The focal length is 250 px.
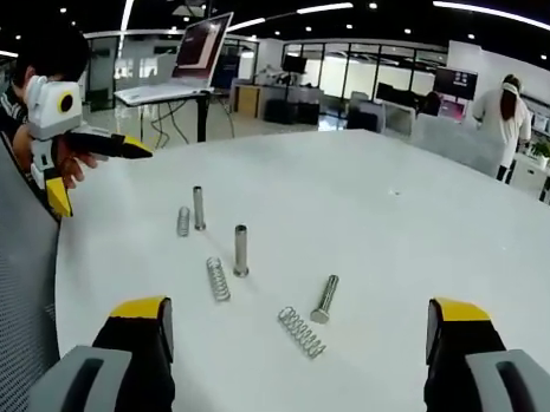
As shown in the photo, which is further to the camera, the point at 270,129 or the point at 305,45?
the point at 305,45

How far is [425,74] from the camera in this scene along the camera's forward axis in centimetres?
381.9

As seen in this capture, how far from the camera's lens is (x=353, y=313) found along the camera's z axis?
0.219 m

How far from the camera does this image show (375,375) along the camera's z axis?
0.512 feet

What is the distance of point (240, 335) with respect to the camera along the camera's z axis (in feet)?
0.629

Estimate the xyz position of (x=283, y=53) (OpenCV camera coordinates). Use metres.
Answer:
(0.145, -3.528, 5.043)

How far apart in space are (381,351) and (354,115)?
4.879m

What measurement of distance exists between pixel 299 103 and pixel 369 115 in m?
1.428

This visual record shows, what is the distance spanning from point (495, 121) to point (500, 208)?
181.7 cm

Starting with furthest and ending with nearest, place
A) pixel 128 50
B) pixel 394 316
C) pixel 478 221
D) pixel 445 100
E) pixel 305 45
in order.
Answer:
pixel 305 45 → pixel 128 50 → pixel 445 100 → pixel 478 221 → pixel 394 316

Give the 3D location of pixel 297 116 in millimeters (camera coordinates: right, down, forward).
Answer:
(445, -1826, 4852)

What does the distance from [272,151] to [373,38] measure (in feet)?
17.462

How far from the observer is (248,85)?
4.766 metres

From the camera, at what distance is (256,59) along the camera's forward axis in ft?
16.423

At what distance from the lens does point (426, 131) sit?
96.8 centimetres

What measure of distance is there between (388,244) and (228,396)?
27.8 centimetres

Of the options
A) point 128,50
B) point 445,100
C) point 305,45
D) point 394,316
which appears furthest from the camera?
point 305,45

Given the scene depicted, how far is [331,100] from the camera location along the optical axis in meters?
5.076

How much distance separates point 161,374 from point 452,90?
383.3cm

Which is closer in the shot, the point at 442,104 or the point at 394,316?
the point at 394,316

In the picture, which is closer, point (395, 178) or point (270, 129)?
point (395, 178)

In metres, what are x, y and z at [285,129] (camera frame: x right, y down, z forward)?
(0.186, -1.398, 4.411)

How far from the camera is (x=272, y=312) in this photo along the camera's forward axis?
8.60 inches
